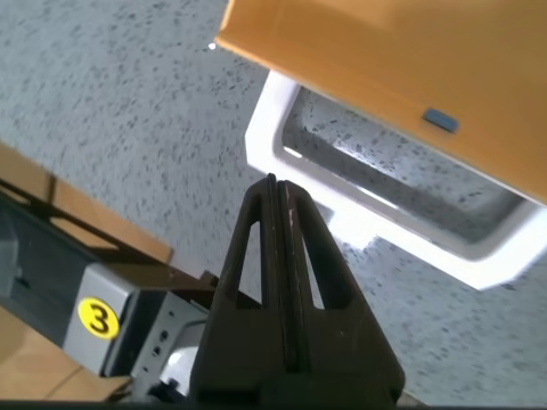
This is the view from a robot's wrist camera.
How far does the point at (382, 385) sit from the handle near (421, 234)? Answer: About 0.142 m.
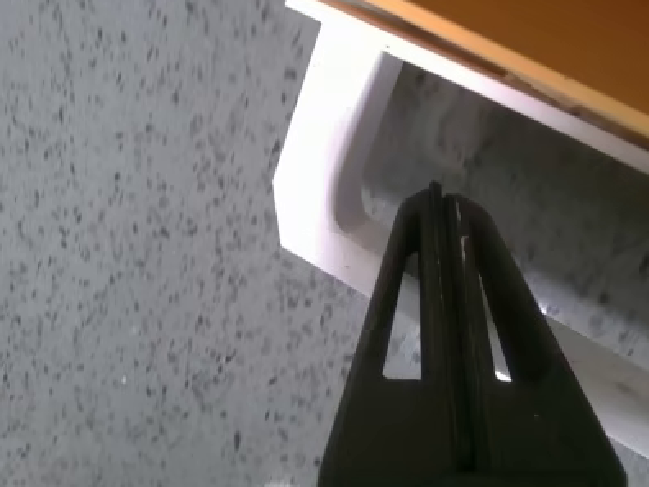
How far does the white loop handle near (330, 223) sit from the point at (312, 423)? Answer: About 0.082 m.
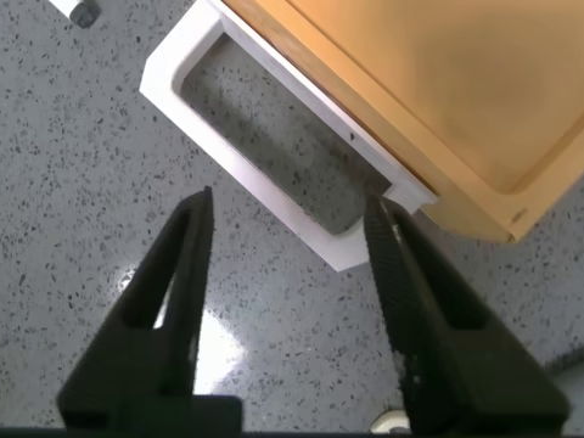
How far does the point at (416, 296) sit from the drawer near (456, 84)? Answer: About 0.106 m.
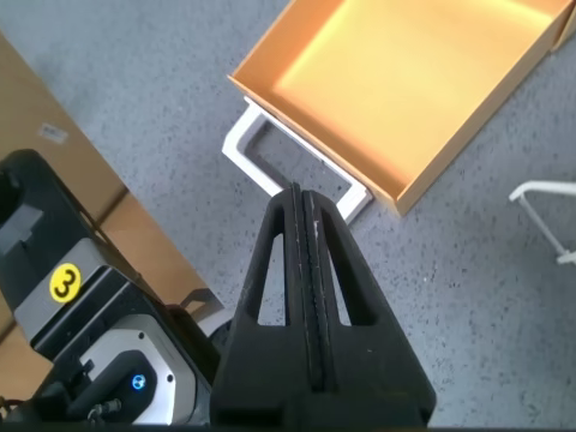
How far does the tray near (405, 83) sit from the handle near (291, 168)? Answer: About 0.131 m.
